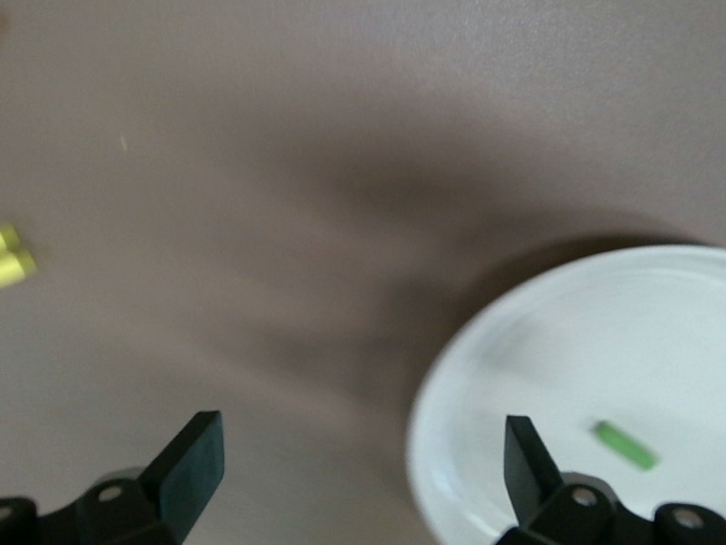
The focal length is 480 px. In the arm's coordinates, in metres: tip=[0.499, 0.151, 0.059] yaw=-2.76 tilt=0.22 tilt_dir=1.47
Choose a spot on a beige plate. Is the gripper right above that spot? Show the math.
Beige plate: pixel (694, 322)
Spot straight below the gripper: (388, 336)
Gap right in the image: about 0.132 m
Gap up in the image: about 0.014 m
Image right, in the arm's axes = (cos(yaw), sin(yaw)) = (cos(-2.76), sin(-2.76)) = (-0.928, -0.372)
Image up, in the arm's axes = (-sin(yaw), cos(yaw)) = (0.372, -0.928)
Move = gap right * image right + gap up * image up = 0.132 * (-0.928, -0.372) + 0.014 * (0.372, -0.928) = (-0.117, -0.062) m
New position = tip + move = (0.499, 0.151) + (-0.117, -0.062) = (0.382, 0.089) m
Distance to move = sqrt((-0.117)^2 + (-0.062)^2) = 0.132 m
Lined up (within 0.02 m)? 0.132 >= 0.02, so no
